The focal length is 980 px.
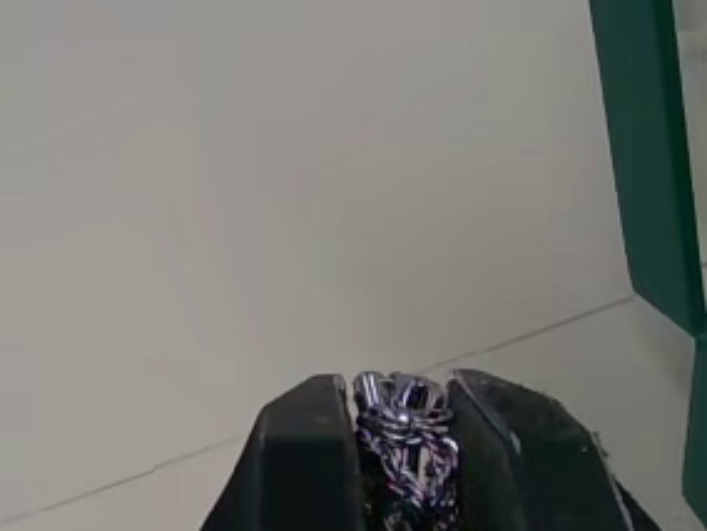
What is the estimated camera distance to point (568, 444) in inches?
3.05

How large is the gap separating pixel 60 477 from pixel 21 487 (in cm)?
1.4

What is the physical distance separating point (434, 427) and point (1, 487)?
26.1cm

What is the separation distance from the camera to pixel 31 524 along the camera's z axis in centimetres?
30.0

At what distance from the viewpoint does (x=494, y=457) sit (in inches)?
3.07

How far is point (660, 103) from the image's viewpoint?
19.9 centimetres

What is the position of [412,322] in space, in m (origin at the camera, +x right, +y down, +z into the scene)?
(0.019, 0.018, 0.315)

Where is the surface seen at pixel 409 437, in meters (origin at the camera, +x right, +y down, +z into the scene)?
(0.005, 0.016, 0.090)

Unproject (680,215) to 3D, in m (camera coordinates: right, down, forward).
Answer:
(0.069, -0.010, 0.210)

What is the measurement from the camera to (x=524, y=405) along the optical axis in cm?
8.3

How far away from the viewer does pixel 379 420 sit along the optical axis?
0.091 meters

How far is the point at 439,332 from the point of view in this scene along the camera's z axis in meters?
0.309

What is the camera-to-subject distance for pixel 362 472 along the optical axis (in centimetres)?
8.9

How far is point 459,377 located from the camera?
0.091 meters
